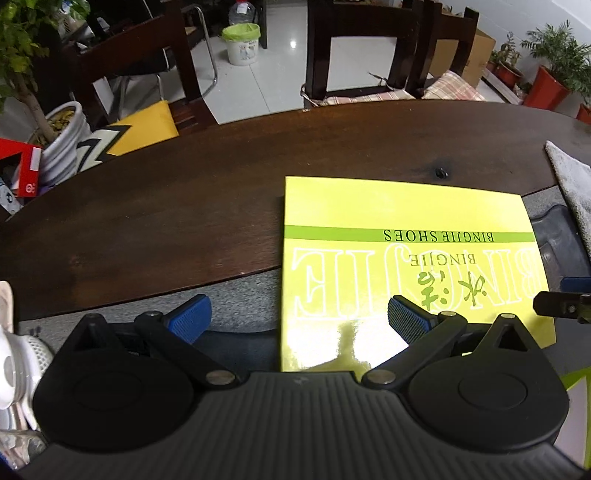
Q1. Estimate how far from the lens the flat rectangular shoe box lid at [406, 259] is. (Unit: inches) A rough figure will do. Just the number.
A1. 8

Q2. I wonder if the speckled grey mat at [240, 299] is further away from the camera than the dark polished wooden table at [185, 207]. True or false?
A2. False.

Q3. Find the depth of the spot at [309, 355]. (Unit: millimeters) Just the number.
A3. 176

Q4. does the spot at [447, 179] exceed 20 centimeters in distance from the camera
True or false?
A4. True.

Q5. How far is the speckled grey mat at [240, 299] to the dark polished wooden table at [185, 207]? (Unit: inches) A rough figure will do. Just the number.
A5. 4

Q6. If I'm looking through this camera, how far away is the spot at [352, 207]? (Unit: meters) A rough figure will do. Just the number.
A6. 0.23

